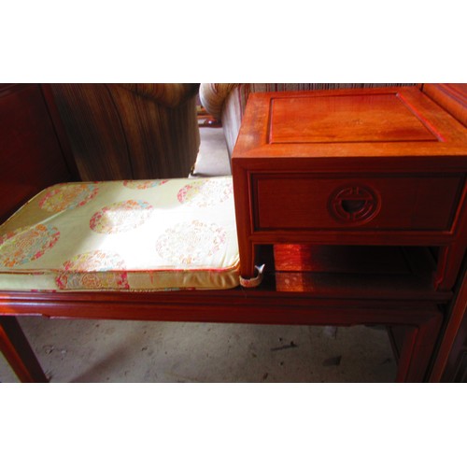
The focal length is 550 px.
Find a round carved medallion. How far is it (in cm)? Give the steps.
Location: (353, 204)
Opposite edges: (329, 205), (379, 203)
Size in the image = √((379 − 329)² + (205 − 203)²) = 50 px
Physical size ≈ 9.3 cm
Distance = focal length × physical size ÷ size in the image = 550 × 9.3 ÷ 50 = 102.3 cm
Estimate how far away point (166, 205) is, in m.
1.330
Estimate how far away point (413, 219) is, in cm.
100.2
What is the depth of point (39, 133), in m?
1.493
